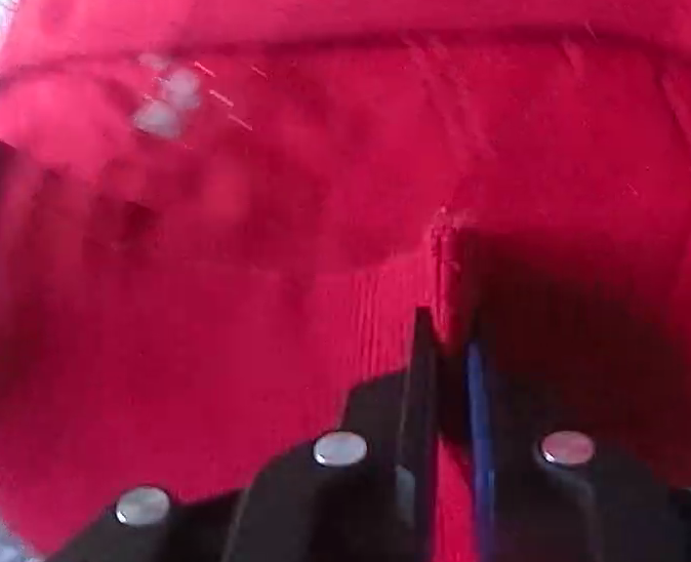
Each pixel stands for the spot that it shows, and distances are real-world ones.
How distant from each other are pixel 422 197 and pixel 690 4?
9.2cm

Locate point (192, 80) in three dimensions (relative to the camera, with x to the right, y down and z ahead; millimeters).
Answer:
(-64, -79, 243)

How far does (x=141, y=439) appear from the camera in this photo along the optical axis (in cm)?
21.0

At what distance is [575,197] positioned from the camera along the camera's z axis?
14.9cm

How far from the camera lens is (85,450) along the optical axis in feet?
0.731

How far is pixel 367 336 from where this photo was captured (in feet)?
0.565

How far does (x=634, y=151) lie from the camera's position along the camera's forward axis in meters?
0.142

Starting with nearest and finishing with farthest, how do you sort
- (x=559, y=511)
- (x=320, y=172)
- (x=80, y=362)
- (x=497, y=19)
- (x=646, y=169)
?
(x=559, y=511) < (x=646, y=169) < (x=497, y=19) < (x=320, y=172) < (x=80, y=362)

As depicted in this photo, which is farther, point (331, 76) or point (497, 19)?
point (331, 76)

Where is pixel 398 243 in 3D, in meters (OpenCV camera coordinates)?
(0.015, -0.011, 0.178)

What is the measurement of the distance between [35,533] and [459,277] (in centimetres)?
21.5

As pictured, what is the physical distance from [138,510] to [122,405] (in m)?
0.155

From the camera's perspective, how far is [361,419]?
94 millimetres

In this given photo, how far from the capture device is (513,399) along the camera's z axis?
94 mm

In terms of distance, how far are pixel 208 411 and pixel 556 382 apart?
11.0 cm

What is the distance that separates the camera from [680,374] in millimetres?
128

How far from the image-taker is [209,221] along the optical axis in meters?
0.219

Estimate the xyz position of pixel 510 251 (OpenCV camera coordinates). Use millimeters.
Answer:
(41, -7, 156)

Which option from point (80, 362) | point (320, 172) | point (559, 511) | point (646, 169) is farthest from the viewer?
point (80, 362)

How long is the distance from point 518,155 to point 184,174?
0.128 metres

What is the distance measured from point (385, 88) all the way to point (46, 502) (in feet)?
0.682

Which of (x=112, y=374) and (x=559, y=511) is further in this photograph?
(x=112, y=374)

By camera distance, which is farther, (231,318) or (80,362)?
(80,362)
